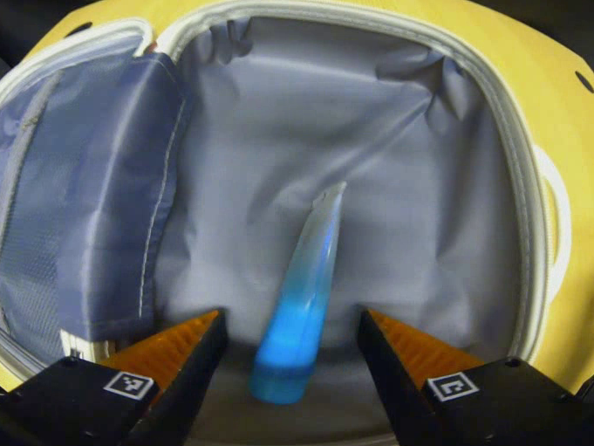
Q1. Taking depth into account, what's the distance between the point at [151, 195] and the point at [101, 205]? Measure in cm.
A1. 3.1cm

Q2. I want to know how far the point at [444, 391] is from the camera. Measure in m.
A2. 0.063m

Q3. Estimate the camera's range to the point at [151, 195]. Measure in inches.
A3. 4.6in

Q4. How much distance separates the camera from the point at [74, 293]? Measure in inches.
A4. 3.0in

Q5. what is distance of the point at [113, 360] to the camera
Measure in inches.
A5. 3.2in

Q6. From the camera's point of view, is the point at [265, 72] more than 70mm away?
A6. Yes

